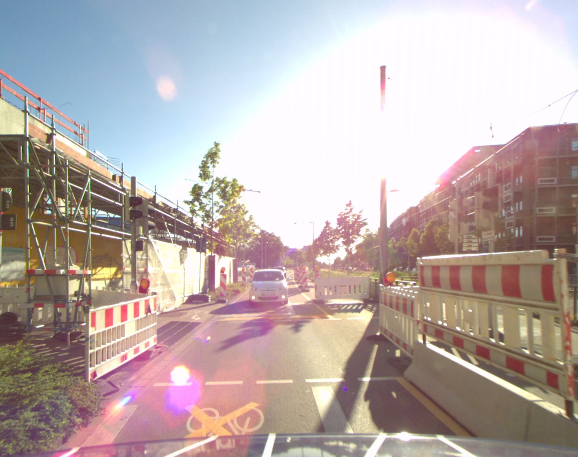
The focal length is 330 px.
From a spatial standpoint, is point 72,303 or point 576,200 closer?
point 72,303

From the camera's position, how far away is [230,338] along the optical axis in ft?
24.4

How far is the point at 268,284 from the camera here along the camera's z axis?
44.1 feet

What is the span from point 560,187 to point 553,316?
197ft

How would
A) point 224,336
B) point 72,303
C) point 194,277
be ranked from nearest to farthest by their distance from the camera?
point 72,303
point 224,336
point 194,277

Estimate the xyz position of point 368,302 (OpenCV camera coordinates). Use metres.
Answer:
(3.14, 2.99, 13.03)

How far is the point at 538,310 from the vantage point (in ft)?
7.58

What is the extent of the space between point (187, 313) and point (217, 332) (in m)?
3.53

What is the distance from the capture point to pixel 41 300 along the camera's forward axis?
5683mm

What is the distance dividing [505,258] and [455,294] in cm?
6345

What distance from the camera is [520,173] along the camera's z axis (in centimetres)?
5193

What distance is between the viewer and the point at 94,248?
11.7m

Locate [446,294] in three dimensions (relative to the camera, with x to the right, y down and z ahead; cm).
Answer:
(164, 70, 346)

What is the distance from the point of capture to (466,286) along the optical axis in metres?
3.30

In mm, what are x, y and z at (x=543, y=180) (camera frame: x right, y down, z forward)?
(35929, -6461, 49713)

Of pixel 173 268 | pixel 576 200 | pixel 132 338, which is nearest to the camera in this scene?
pixel 132 338

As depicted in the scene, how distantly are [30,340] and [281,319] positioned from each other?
6.47m

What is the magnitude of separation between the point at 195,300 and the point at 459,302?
12.3 meters

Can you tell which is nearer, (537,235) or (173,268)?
(173,268)

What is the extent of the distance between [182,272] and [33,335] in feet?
23.4

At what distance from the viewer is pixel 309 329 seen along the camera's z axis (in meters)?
8.35

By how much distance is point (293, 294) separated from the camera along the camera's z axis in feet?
61.6

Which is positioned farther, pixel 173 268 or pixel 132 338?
pixel 173 268
